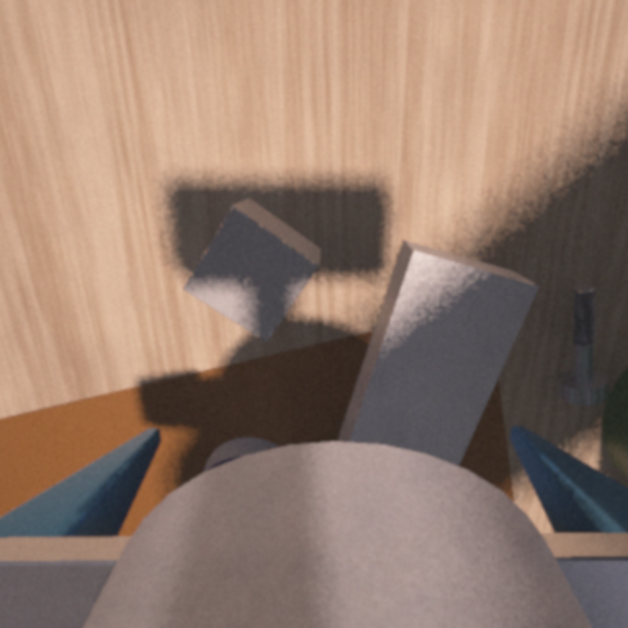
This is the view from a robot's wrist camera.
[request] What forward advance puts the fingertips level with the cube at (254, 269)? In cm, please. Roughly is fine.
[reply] ~4 cm
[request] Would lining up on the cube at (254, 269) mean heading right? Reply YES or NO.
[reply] NO
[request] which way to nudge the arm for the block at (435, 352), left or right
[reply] right
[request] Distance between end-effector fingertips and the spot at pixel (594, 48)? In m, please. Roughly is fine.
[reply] ~0.16 m
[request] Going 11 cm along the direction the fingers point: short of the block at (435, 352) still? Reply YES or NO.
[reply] NO
